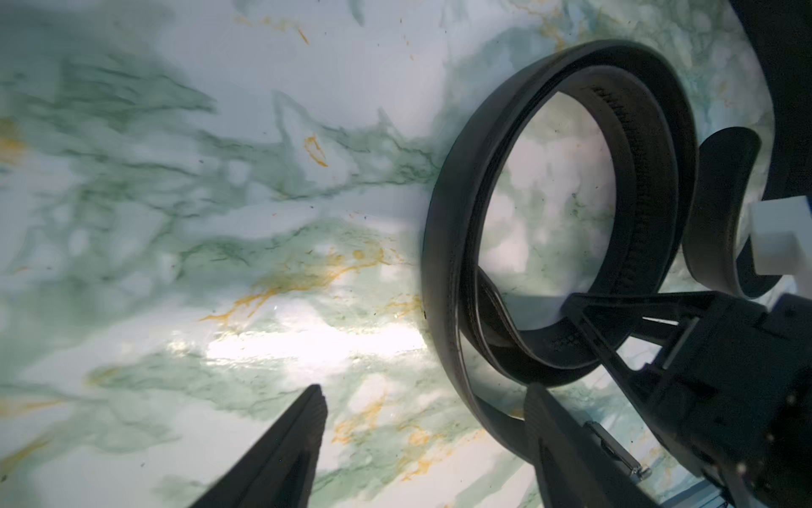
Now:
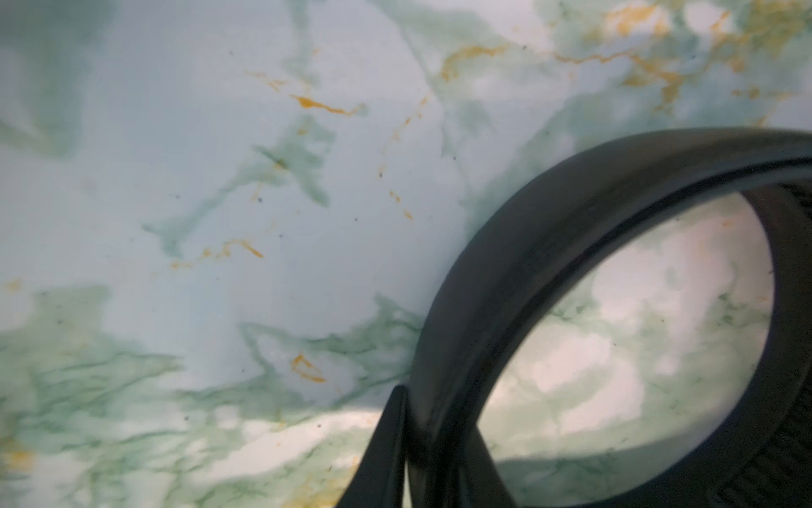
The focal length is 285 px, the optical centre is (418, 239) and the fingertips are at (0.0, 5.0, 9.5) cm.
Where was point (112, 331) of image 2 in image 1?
[163, 53]
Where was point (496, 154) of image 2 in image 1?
[469, 42]
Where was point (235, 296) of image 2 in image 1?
[277, 66]
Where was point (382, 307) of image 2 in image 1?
[380, 120]
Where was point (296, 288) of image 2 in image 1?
[324, 79]
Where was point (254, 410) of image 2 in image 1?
[263, 173]
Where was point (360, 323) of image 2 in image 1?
[363, 126]
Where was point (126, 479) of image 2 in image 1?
[118, 208]
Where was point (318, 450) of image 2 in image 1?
[305, 231]
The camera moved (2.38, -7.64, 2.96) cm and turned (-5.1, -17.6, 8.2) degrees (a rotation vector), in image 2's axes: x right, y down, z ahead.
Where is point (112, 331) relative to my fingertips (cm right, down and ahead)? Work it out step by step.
Match in image 1: (163, 53)
Lens distortion: small, but non-square pixels can throw off triangulation
Depth ≈ 7.5 cm
Right of the camera ≈ -8.1 cm
Down from the camera ≈ 2.3 cm
From the fingertips = (right, down, depth) - fingertips = (-8.1, 2.3, 7.5) - (0.0, 5.0, 9.5) = (-8.1, -2.7, -2.0) cm
Is that point where the fingertips would close? no
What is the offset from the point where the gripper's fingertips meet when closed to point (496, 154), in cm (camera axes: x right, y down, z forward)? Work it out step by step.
Match in image 1: (469, 42)
Lens distortion: small, but non-square pixels can throw off triangulation
Depth ≈ 7.9 cm
Right of the camera ≈ 2.1 cm
Down from the camera ≈ -2.2 cm
From the fingertips = (right, down, depth) - fingertips = (2.1, -2.2, 7.9) - (0.0, 5.0, 9.5) = (2.1, -7.2, -1.6) cm
Is that point where the fingertips would close? no
